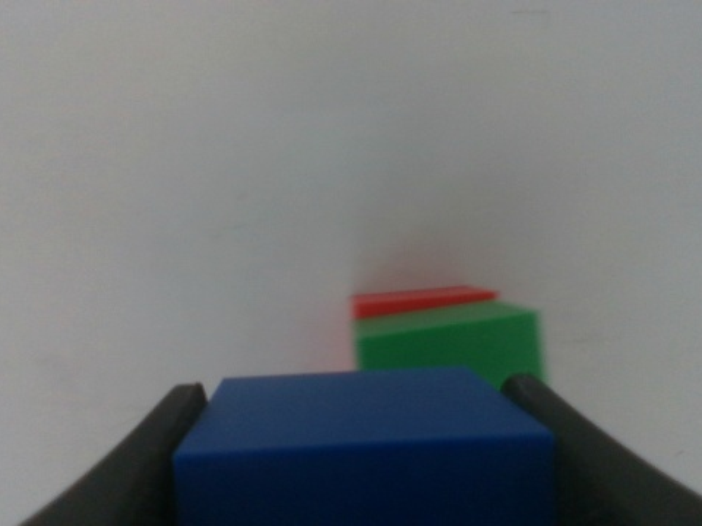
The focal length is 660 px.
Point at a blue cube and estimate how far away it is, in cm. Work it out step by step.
Location: (402, 446)
Endpoints: (179, 446), (552, 446)
Apparent size = 552 - 179 = 373 px
Actual size ≈ 5.3 cm
Depth = focal length · actual size / apparent size = 660 · 5.3 / 373 = 9.4 cm
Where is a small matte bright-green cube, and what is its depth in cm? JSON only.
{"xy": [480, 335], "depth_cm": 18.8}
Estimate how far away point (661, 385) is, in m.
0.276
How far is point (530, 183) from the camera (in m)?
0.276
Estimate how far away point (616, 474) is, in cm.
8.2
